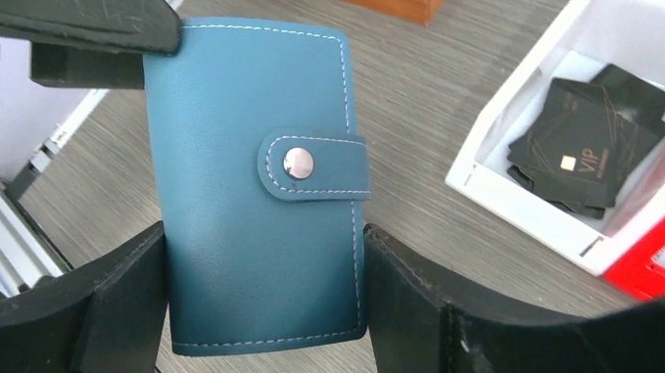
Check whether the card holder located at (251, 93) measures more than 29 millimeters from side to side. Yes.
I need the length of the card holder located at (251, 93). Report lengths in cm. About 10.4 centimeters.
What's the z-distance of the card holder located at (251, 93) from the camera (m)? About 0.133 meters.
